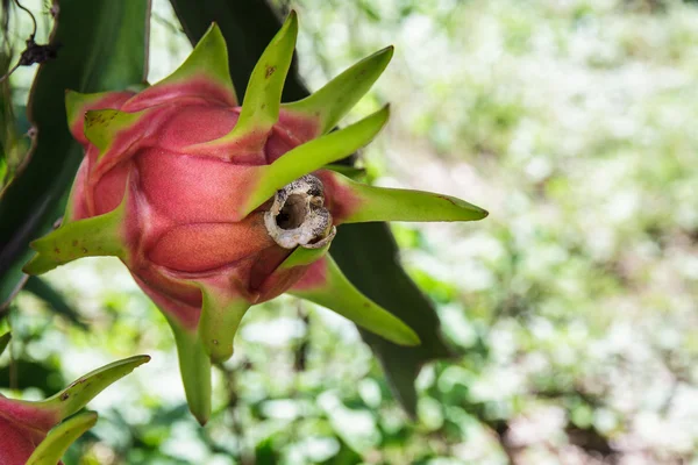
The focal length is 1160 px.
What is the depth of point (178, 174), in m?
0.419
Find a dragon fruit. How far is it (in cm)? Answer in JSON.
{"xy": [230, 197], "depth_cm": 40.5}
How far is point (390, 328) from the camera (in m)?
0.479
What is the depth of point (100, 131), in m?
0.420
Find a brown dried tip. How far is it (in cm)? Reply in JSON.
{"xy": [300, 215], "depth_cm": 39.7}
